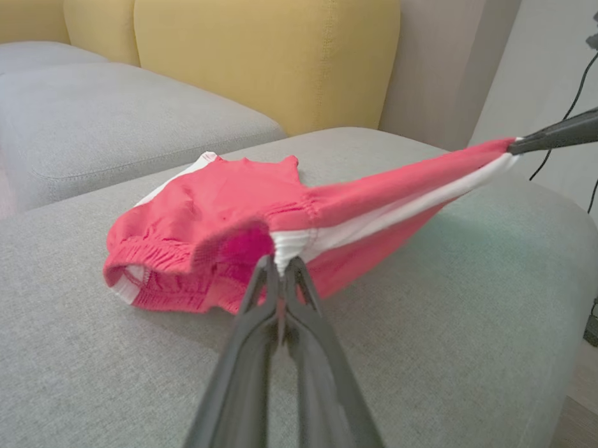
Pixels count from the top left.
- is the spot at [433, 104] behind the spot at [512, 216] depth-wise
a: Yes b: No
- a
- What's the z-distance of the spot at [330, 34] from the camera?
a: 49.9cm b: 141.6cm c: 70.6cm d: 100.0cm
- c
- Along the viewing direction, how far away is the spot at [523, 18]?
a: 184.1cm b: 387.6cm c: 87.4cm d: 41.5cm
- c
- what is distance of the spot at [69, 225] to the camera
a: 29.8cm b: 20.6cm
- a
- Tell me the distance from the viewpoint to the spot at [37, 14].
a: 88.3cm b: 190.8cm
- b
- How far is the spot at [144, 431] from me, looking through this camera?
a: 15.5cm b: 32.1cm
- a
